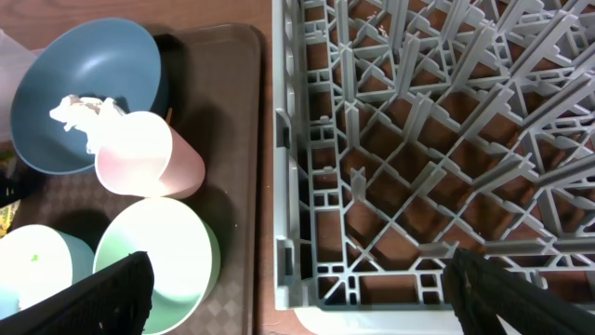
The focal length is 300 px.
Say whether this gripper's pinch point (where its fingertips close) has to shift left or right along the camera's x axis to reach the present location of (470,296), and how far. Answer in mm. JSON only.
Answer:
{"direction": "right", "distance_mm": 50}

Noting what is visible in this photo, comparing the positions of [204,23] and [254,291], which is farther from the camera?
[204,23]

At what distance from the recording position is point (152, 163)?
0.980ft

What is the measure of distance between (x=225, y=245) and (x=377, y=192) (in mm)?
162

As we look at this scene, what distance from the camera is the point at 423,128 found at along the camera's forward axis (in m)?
0.300

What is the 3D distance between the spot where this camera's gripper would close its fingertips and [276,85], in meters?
0.172

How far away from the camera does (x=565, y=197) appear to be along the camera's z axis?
0.250m

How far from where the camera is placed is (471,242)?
0.853 ft

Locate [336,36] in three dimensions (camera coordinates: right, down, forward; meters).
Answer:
(0.047, -0.146, 0.341)

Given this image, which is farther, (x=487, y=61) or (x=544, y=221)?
(x=487, y=61)

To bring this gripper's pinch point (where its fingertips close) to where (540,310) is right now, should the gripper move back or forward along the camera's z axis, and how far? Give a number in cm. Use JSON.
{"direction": "back", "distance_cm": 3.4}

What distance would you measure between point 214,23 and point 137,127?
0.201m

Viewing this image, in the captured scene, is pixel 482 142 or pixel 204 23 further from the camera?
pixel 204 23

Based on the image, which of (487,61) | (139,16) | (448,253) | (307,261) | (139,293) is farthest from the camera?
(139,16)

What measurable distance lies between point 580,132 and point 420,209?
15.0 cm

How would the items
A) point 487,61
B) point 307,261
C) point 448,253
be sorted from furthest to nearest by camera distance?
1. point 487,61
2. point 307,261
3. point 448,253

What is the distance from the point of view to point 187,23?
410 millimetres

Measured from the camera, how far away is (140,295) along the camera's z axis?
8.9 centimetres

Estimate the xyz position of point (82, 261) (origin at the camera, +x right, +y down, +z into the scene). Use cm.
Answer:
(-21.7, 9.8, 30.5)

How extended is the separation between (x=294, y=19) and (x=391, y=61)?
4.31 inches

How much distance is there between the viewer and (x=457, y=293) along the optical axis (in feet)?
0.297

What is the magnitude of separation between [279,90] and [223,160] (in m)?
0.134

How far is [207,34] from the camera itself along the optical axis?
0.385 m

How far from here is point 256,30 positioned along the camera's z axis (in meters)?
0.378

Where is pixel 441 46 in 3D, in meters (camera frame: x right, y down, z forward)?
(0.149, -0.122, 0.305)

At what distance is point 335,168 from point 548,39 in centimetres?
19.8

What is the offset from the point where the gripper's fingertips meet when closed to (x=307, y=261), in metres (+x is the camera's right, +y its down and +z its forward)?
(0.012, 0.052, 0.178)
